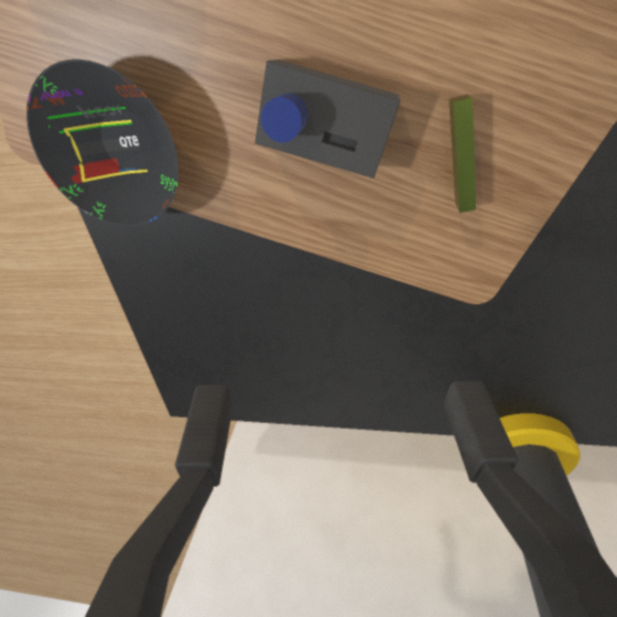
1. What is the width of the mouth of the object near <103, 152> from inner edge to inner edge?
About 0.10 m.
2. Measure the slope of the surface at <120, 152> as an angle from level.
About 0°.
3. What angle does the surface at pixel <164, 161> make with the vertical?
About 45°.
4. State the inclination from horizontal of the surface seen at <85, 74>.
About 50°.
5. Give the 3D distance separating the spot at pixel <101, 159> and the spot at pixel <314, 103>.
About 0.16 m.
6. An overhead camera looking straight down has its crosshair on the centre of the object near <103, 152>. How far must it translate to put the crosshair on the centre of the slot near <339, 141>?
About 0.15 m.
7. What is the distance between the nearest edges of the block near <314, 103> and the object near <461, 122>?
About 0.03 m.
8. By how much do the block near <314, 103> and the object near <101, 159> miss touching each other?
About 0.05 m.
